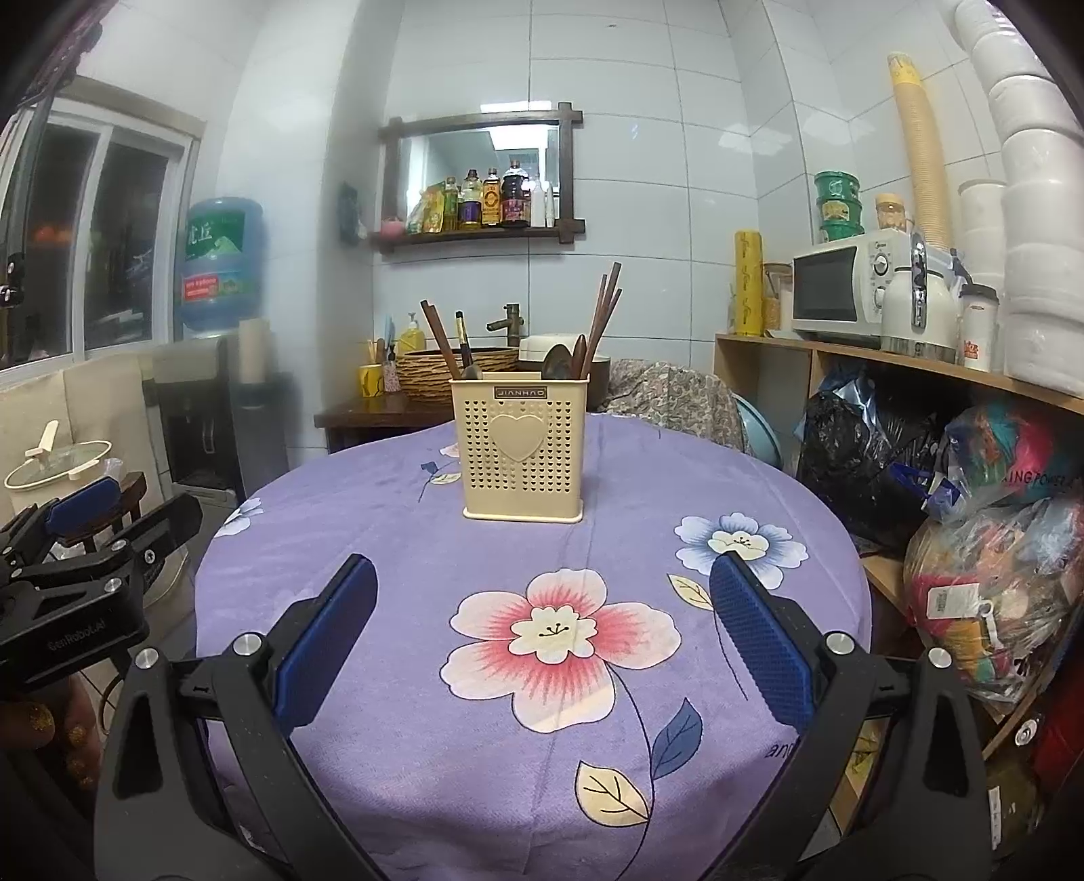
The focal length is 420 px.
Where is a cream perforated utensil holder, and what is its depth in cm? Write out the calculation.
Pixel: (517, 423)
Opposite edges: (458, 444), (581, 449)
Apparent size = √((581 − 458)² + (449 − 444)²) = 123 px
Real size ≈ 12.8 cm
Distance = focal length × real size / apparent size = 420 × 12.8 / 123 = 43.7 cm
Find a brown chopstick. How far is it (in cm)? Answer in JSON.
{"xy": [431, 310], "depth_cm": 41.0}
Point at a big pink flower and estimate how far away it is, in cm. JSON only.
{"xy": [547, 646], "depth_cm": 25.9}
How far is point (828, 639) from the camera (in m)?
0.064
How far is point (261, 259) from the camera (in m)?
0.974
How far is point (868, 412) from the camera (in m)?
0.629
